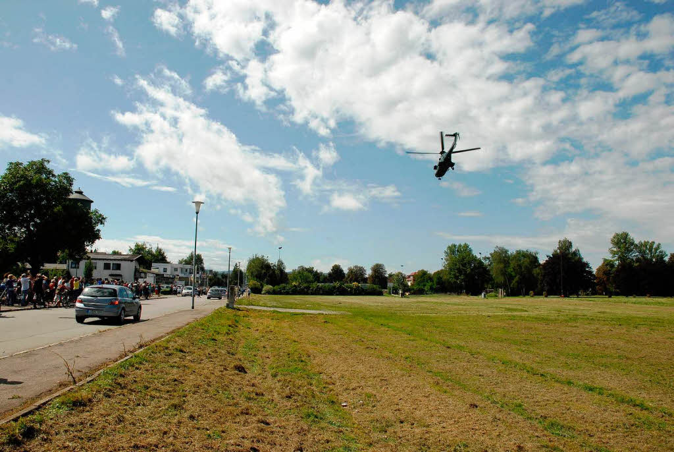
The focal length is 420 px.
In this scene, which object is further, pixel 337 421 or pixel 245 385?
pixel 245 385

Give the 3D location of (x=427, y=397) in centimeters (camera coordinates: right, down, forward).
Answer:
(204, 387, 945)

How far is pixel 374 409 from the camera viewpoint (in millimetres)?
8750

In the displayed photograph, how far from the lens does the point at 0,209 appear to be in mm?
54750

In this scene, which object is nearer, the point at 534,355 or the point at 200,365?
the point at 200,365

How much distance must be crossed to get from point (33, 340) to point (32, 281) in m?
18.4

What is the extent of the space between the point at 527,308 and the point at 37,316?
42754mm

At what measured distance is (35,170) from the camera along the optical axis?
189ft

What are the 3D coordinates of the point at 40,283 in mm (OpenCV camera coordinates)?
(-18713, 3635, 26391)

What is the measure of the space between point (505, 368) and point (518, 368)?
15.6 inches

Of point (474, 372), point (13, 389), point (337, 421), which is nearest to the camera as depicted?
point (13, 389)

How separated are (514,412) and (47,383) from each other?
28.5 feet

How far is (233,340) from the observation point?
1522 cm

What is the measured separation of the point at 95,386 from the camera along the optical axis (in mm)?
6555

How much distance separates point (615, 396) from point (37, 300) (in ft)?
99.2

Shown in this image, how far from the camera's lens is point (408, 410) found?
8672mm

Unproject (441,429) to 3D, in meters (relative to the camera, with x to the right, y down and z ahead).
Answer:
(1.92, 3.75, 7.70)

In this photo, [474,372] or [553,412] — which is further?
[474,372]

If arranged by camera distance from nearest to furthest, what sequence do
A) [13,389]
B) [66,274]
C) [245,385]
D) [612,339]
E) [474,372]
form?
[13,389], [245,385], [474,372], [612,339], [66,274]

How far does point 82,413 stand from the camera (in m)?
5.59

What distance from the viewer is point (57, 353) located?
9500 mm

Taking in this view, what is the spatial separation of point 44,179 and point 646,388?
222 feet

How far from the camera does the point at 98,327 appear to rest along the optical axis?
16281 mm
